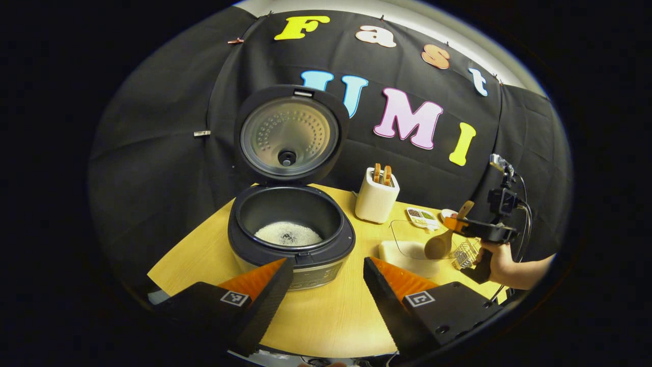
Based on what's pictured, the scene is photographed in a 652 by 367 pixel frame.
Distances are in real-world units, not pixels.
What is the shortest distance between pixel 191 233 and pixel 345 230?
43.2cm

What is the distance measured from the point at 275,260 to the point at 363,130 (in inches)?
28.72

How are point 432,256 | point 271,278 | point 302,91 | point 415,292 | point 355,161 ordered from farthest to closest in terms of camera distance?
point 355,161 > point 432,256 > point 302,91 > point 271,278 > point 415,292

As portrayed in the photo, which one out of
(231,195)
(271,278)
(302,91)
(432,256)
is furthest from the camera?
(231,195)

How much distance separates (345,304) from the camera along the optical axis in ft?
0.84

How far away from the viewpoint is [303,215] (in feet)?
1.33

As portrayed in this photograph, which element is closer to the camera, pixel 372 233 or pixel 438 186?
pixel 372 233

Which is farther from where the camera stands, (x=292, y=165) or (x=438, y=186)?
(x=438, y=186)

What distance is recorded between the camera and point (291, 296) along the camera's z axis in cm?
25.6

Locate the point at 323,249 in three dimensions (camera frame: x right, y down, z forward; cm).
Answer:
(-0.5, 11.3, 23.7)

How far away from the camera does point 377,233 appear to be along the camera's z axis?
52.4 centimetres

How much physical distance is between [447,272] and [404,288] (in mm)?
475

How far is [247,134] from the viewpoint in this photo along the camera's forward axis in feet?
0.92

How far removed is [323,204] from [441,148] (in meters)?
0.79

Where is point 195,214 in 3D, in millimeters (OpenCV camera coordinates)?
(-765, 188, 712)

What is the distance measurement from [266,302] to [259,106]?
30.6 cm

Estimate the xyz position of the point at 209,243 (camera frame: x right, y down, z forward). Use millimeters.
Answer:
(-313, 175, 324)

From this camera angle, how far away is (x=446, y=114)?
0.63m

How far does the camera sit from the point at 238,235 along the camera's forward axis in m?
0.22

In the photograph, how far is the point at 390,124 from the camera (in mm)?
707

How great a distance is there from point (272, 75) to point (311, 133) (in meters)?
0.66

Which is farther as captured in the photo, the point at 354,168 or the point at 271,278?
the point at 354,168

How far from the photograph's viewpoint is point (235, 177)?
34.23 inches
